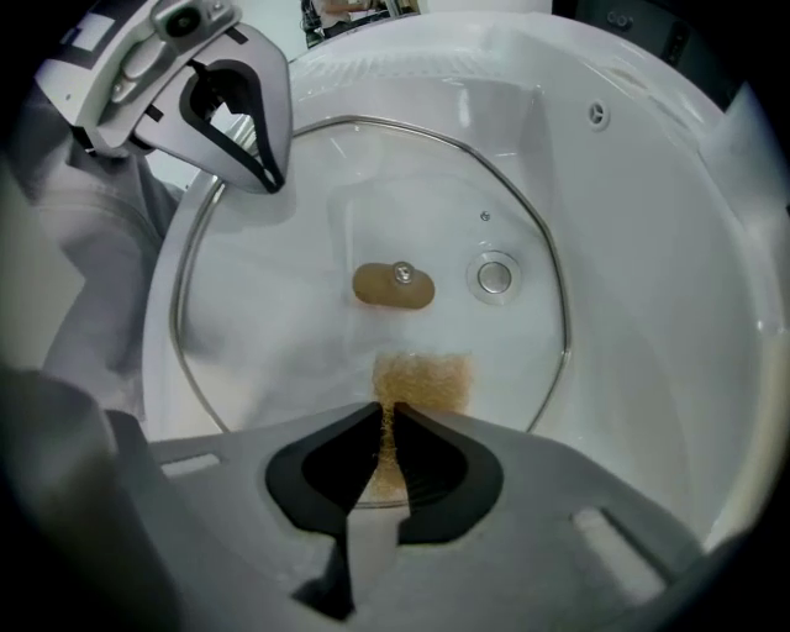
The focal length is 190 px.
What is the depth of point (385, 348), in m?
0.186
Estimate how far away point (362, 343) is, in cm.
19.1
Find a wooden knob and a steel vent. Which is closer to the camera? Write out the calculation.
Wooden knob: pixel (396, 285), depth ≈ 14.0 cm
Steel vent: pixel (496, 277), depth ≈ 18.3 cm
Compare the depths: 14.0 < 18.3
Closer: wooden knob
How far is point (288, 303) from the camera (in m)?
0.192
